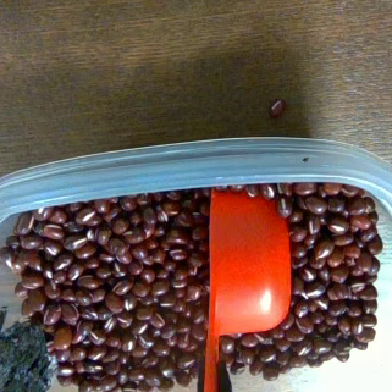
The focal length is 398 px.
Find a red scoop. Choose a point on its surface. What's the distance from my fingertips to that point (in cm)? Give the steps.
Where the fingertips would meet: pixel (241, 345), depth ~ 9.5 cm
Red scoop: pixel (248, 275), depth ~ 13.6 cm
Forward = object depth - fingertip depth = 13.6 - 9.5 = 4.1 cm
Right of the fingertips ~ 0.2 cm
Down from the fingertips ~ -0.9 cm
Distance = sqrt(forward**2 + right**2 + down**2) = sqrt(4.1**2 + 0.2**2 + (-0.9)**2) = 4.2 cm
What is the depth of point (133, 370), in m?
0.162
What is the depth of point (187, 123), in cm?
18.1
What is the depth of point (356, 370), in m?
0.241
